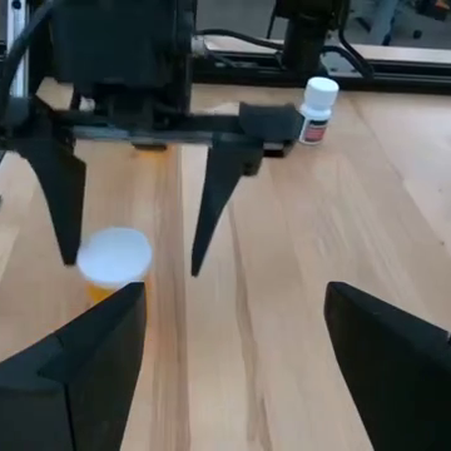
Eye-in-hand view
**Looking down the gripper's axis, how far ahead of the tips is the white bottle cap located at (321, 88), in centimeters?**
About 35.3 centimeters

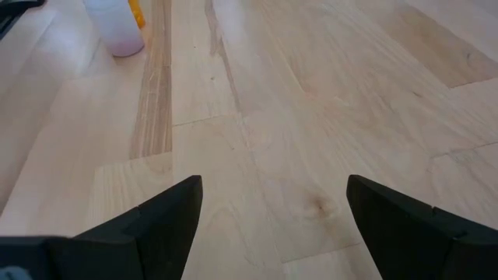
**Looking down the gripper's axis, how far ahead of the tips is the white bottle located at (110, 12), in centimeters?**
About 12.9 centimeters

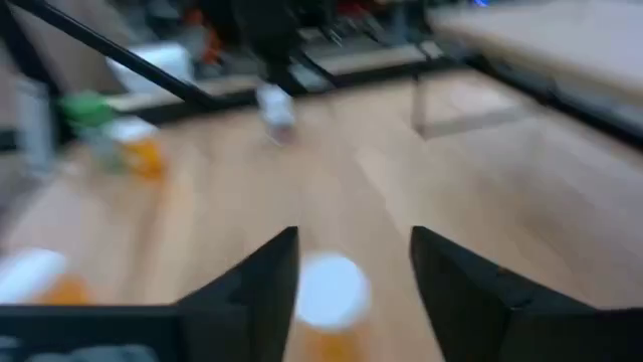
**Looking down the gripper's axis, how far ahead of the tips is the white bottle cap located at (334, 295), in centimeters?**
About 5.1 centimeters

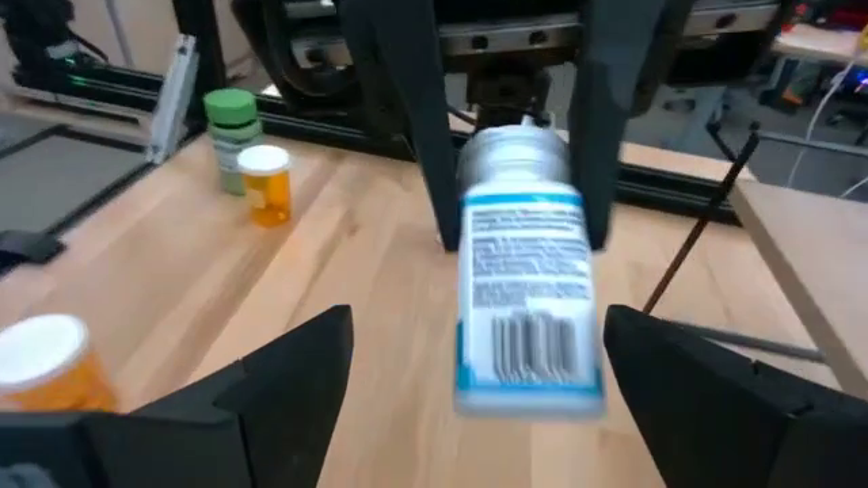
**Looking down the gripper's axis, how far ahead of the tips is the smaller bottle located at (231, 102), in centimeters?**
About 33.1 centimeters

